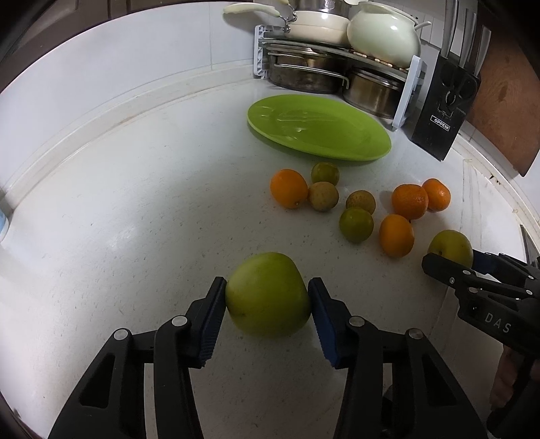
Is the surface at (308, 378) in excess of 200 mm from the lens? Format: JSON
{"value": false}
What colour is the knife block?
The knife block is black.
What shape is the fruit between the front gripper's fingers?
It is roughly round.
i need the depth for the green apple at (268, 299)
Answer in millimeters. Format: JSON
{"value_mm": 93}
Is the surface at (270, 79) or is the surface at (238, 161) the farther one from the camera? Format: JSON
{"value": "surface at (270, 79)"}
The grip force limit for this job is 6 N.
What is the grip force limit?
The grip force limit is 6 N.
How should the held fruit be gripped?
Gently, to avoid bruising it.
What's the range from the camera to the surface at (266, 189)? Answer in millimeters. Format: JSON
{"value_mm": 200}
